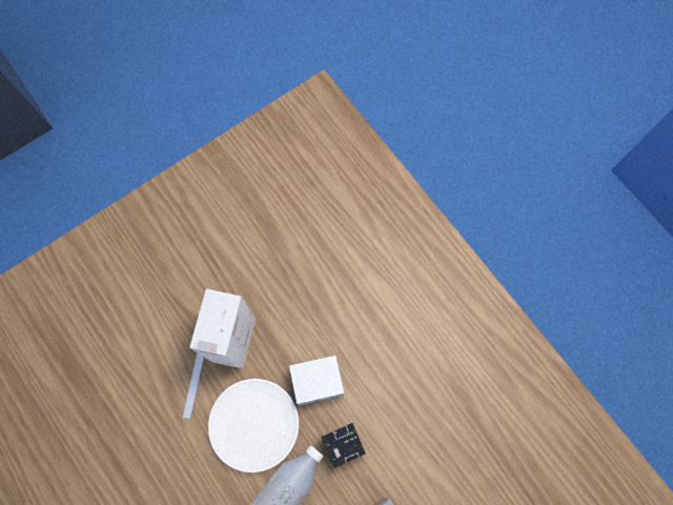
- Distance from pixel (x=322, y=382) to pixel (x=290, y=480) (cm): 17.3 centimetres
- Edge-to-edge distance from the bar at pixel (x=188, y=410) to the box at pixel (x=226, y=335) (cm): 1.8 centimetres
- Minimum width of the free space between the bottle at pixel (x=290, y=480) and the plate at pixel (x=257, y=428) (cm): 0.9 centimetres
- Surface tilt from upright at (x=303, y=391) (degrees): 90°
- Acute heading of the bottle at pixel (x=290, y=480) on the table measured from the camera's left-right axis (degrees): 51°
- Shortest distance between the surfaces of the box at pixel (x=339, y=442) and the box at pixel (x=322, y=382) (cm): 5.3 centimetres
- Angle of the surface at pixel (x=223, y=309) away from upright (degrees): 90°
